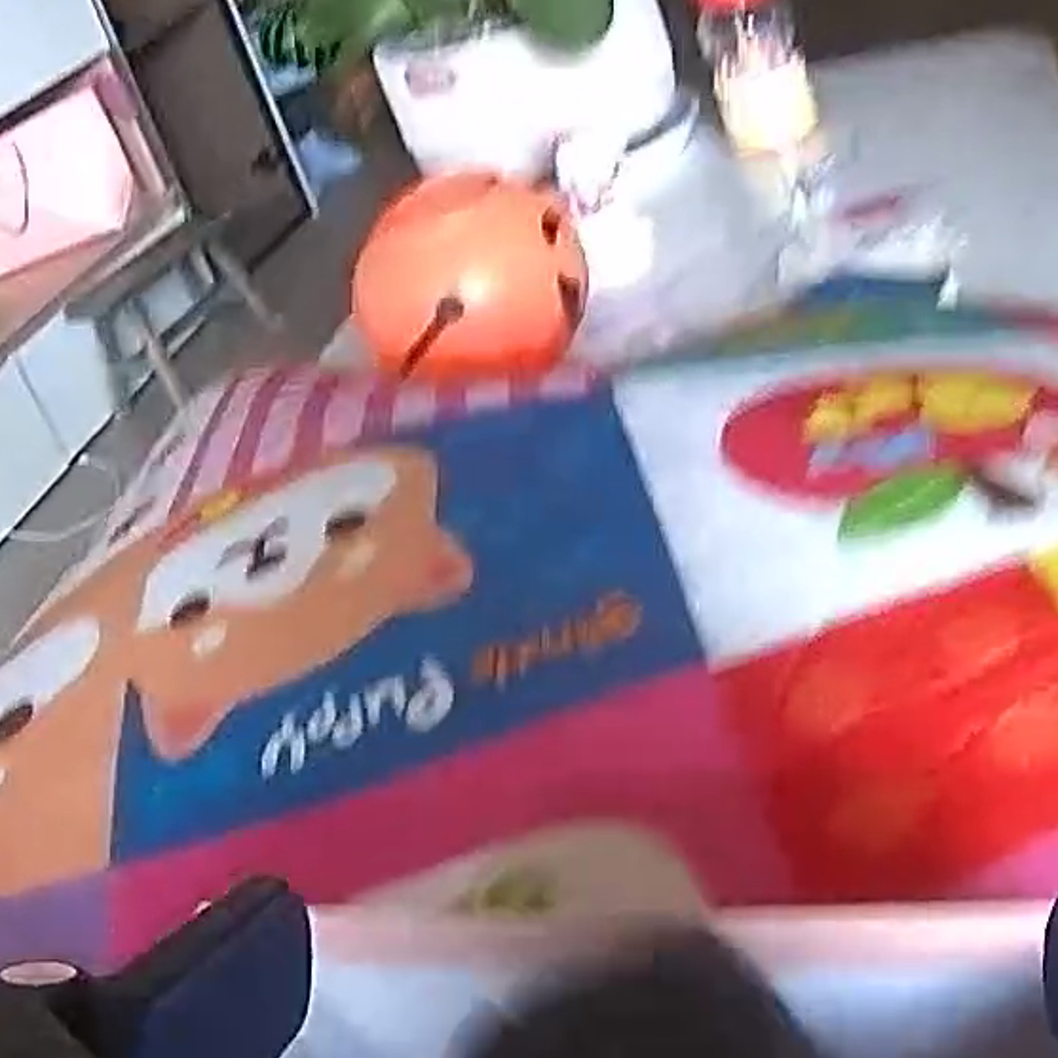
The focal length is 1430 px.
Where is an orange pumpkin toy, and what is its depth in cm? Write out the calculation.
Pixel: (468, 270)
Edge pixels: (354, 274), (587, 274)
Apparent span = 587 − 354 = 233 px
Physical span ≈ 14.6 cm
Distance from the camera = focal length × physical span ÷ apparent span = 1430 × 14.6 ÷ 233 = 89.6 cm
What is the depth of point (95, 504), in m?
2.004
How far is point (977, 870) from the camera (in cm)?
32.2
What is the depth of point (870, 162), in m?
1.065
